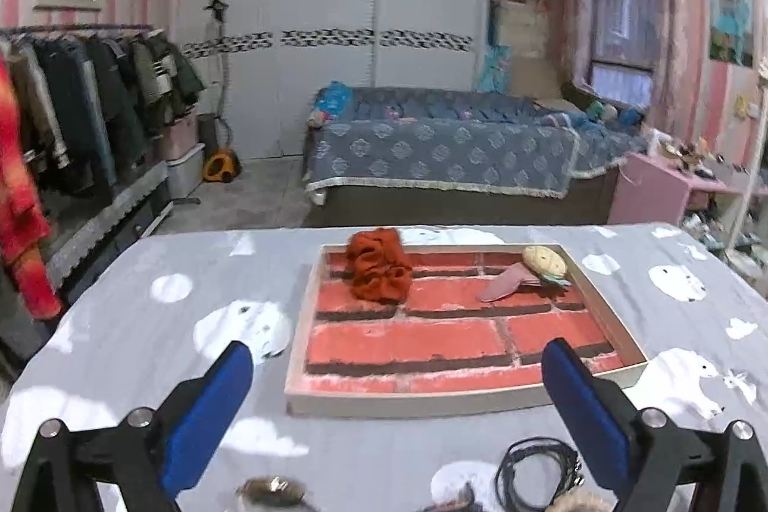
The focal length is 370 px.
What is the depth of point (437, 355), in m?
0.350
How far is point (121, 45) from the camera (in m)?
1.382
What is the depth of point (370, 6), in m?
2.987
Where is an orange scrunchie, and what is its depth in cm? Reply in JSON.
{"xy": [379, 265], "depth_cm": 42.8}
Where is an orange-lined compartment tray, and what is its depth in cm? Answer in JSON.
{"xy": [439, 353], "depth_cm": 35.2}
